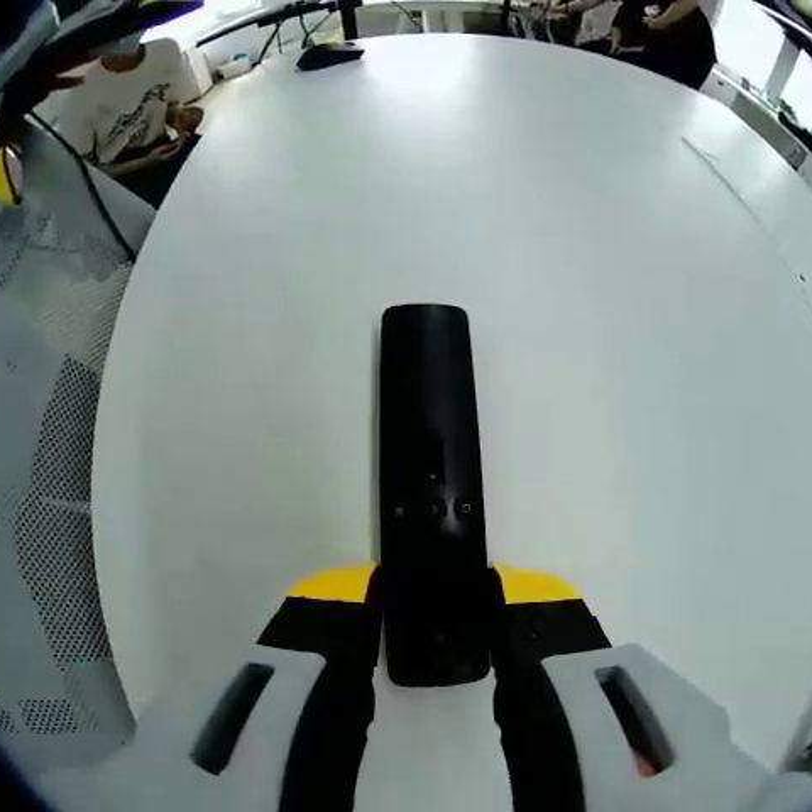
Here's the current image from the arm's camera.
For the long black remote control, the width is 0.037 m.
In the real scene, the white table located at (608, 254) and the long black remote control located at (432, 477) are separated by 0.165 m, point to point.
